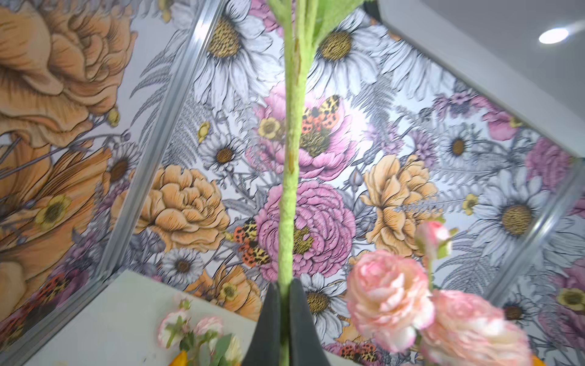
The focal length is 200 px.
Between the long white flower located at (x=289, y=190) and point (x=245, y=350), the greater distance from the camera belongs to point (x=245, y=350).
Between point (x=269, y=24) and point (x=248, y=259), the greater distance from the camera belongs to point (x=248, y=259).
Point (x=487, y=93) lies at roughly 633 millimeters from the camera.
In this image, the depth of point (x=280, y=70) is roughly 579 millimeters.
